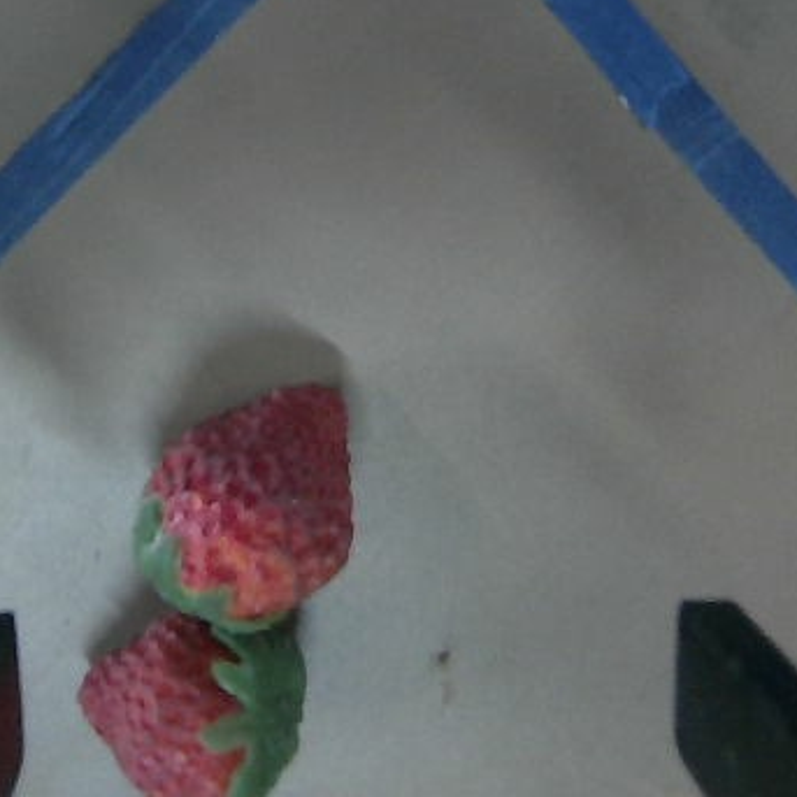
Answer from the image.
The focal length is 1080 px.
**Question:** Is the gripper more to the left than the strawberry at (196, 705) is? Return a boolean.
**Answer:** false

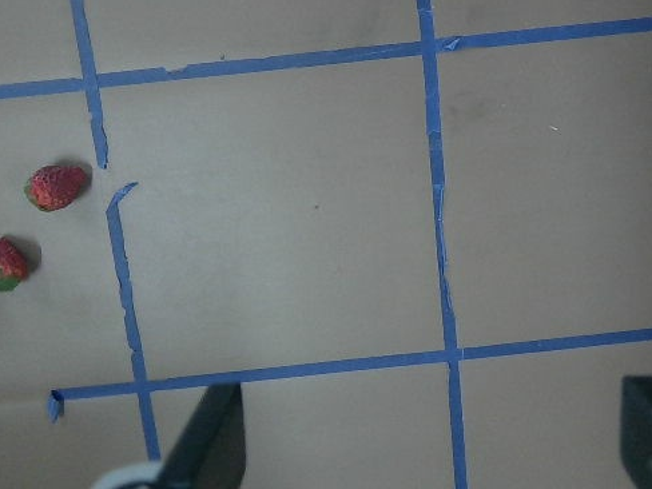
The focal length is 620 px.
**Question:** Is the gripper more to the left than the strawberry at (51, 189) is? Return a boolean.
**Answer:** false

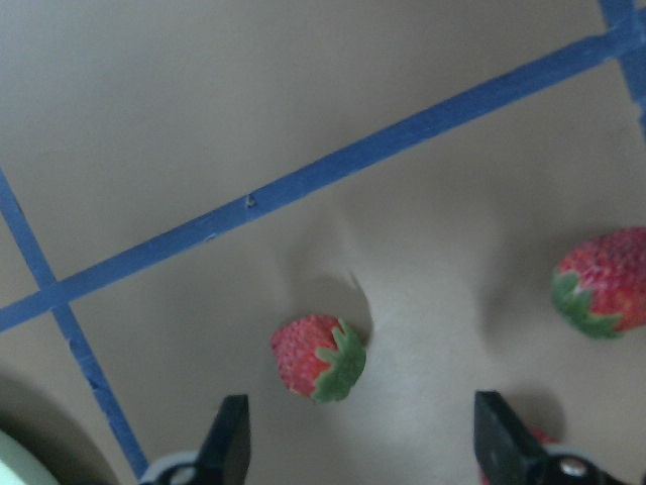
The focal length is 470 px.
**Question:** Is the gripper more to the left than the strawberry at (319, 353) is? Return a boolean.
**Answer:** false

